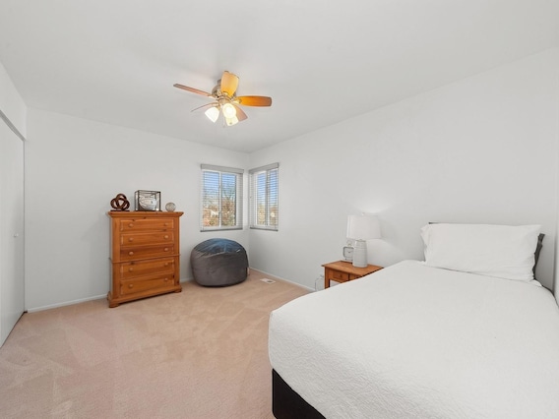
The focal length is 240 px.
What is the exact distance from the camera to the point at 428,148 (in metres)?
2.51

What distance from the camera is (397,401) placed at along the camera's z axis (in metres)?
0.78

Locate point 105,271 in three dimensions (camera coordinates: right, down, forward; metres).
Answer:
(-2.48, 0.89, 3.24)

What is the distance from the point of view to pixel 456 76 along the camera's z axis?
224 cm

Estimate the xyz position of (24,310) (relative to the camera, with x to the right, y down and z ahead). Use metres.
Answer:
(-3.02, 1.19, 2.64)

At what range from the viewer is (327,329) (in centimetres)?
109

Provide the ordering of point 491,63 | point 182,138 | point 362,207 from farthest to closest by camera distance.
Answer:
point 182,138 → point 362,207 → point 491,63

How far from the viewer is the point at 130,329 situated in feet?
7.66

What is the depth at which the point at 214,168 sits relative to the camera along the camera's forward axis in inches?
171

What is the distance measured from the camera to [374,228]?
2675 mm

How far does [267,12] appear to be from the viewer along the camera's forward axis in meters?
1.47

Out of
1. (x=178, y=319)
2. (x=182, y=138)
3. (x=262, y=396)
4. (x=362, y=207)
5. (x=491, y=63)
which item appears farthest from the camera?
(x=182, y=138)

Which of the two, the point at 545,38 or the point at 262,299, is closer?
the point at 545,38

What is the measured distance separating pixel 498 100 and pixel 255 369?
118 inches

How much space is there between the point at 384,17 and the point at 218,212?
372 centimetres

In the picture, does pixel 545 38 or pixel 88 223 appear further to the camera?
pixel 88 223

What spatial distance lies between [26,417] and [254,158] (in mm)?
4247

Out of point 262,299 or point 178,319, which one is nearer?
point 178,319

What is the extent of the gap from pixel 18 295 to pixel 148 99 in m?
2.57

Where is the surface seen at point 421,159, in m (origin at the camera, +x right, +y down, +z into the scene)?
(1.47, -0.52, 2.55)

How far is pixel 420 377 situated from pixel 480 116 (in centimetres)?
237

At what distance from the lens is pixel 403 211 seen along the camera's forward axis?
2.69 meters

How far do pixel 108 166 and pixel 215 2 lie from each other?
9.29 ft
